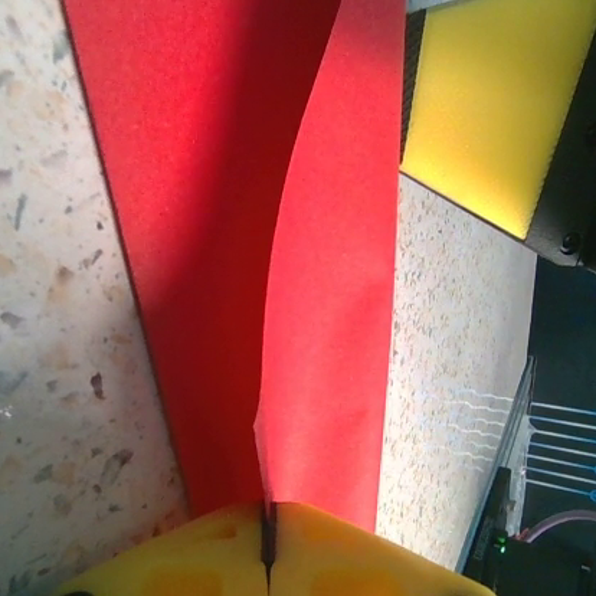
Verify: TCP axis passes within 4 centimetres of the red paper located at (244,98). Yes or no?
No.
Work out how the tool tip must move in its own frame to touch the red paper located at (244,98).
Left by 0.4 centimetres, up by 6.5 centimetres, forward by 2.1 centimetres.
